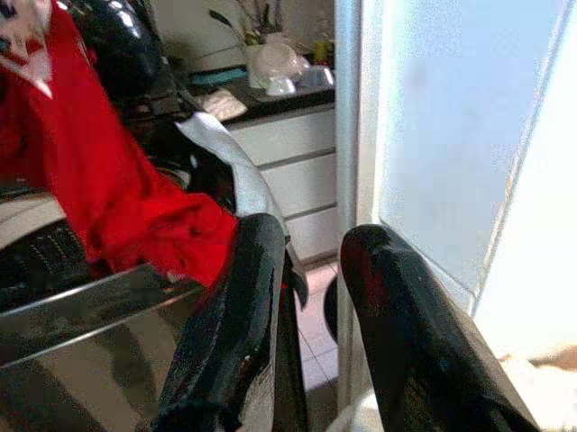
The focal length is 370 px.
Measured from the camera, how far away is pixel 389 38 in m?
0.263

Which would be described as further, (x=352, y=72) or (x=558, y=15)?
(x=352, y=72)

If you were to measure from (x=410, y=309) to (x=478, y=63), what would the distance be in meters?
0.191

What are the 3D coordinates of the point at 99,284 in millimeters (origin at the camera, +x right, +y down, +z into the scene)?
(-187, 74, 360)

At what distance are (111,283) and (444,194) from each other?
0.319 metres

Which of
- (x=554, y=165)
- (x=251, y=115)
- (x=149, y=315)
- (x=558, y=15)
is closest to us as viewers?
(x=558, y=15)

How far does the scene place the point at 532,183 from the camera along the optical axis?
0.705 feet

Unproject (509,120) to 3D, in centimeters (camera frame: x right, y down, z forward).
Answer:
(12.0, -4.9, 19.6)

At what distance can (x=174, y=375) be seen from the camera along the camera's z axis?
60mm

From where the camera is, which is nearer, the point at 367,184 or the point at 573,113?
the point at 573,113

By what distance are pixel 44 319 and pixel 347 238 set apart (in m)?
0.364

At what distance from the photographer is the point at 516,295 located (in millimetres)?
278

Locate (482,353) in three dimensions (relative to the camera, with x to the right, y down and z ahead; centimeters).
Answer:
(3.3, 2.4, 6.1)

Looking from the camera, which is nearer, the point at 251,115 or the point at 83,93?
the point at 83,93

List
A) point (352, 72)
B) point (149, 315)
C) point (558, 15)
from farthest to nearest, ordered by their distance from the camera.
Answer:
1. point (149, 315)
2. point (352, 72)
3. point (558, 15)

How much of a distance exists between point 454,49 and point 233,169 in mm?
309

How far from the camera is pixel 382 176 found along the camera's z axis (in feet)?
1.058

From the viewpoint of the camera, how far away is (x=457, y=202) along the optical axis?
0.246 meters

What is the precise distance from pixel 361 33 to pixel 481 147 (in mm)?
133

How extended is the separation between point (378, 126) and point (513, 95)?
123 mm

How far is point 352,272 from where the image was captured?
0.096 metres

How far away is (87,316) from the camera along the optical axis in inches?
14.30

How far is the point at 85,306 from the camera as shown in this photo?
35.9cm
